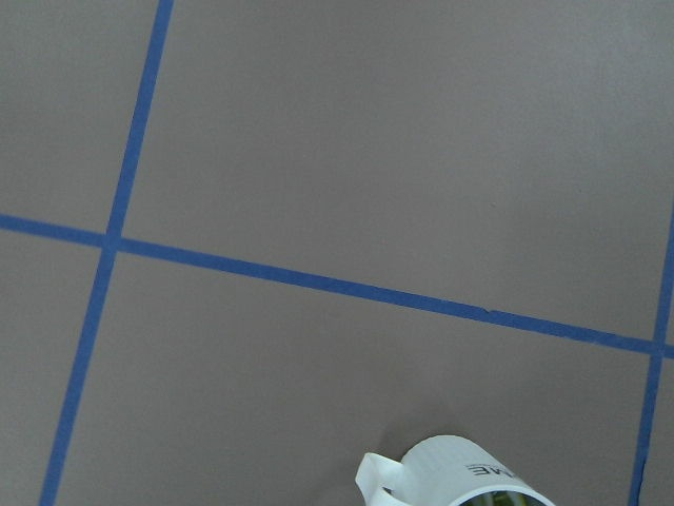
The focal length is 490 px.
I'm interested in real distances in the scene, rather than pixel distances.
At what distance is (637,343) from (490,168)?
17.0 cm

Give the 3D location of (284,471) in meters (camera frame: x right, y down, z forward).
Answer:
(-0.036, 0.148, 0.336)

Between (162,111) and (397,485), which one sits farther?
(162,111)

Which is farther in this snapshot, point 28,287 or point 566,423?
point 566,423

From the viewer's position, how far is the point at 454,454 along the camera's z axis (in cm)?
30.7

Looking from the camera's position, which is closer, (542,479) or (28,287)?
(28,287)

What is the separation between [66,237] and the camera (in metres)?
0.333

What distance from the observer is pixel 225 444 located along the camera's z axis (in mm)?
334

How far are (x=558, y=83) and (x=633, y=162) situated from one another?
83 mm

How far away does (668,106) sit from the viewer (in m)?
0.377

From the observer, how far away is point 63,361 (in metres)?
0.328

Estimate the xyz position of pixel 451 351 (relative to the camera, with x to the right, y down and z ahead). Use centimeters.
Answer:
(8.1, 6.9, 35.1)

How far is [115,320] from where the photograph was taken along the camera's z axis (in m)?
0.333

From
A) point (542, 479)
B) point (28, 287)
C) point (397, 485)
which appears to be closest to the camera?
point (397, 485)

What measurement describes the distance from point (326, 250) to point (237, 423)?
0.134 m

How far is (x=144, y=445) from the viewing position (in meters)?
0.329

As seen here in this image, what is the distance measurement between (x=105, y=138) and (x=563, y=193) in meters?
0.332

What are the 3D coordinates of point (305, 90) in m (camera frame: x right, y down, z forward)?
(-0.023, -0.119, 0.353)

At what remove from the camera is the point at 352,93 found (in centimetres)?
35.6

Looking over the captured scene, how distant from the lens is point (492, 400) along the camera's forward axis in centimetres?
35.2

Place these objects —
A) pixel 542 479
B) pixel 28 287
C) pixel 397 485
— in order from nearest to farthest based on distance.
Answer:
1. pixel 397 485
2. pixel 28 287
3. pixel 542 479

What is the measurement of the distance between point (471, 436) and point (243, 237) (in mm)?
214

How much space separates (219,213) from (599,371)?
0.299m
